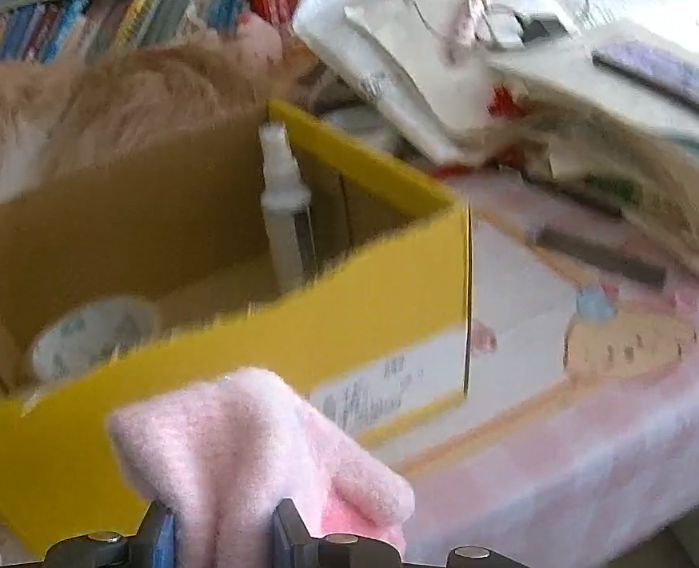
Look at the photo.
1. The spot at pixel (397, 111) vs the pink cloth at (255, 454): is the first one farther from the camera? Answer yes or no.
Yes.
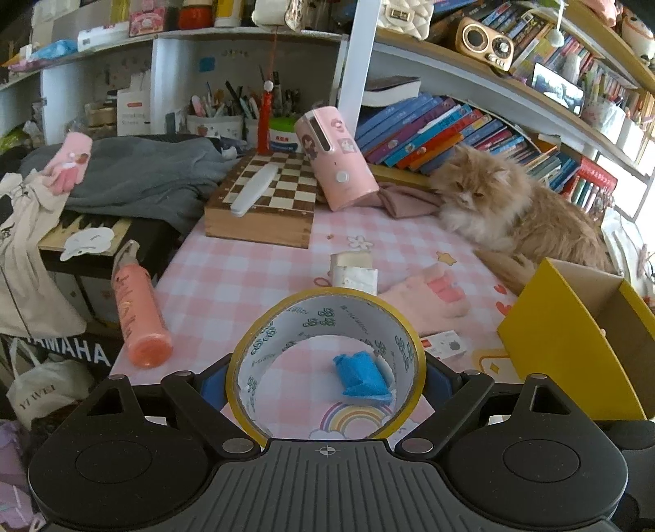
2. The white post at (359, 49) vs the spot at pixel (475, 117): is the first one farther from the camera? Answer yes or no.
No.
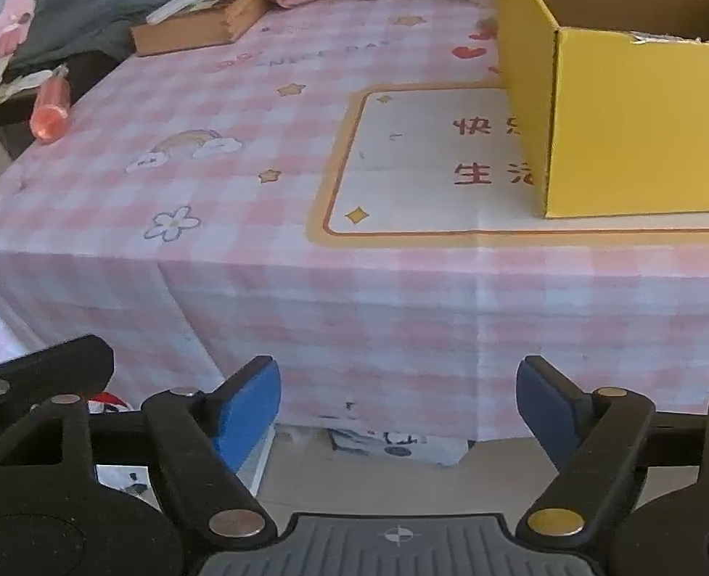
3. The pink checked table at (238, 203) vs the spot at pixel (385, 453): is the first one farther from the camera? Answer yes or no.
No.
